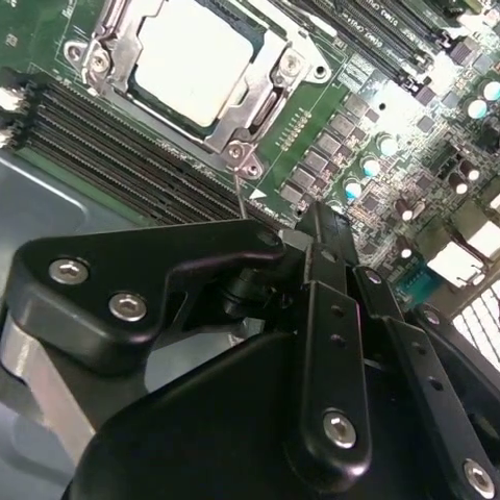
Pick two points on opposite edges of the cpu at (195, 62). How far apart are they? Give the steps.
Real size ≈ 4.5 cm
Edges: (141, 30), (235, 86)
Apparent size = sqrt((235 - 141)^2 + (86 - 30)^2) = 109 px
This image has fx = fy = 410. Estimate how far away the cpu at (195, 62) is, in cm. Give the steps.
Depth = focal length * real size / apparent size = 410 * 4.5 / 109 = 16.9 cm
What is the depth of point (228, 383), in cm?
7.0
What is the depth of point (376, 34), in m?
0.18
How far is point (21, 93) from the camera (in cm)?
18.1
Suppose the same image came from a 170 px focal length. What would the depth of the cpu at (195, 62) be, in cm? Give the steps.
Depth = focal length * real size / apparent size = 170 * 4.5 / 109 = 7.0 cm
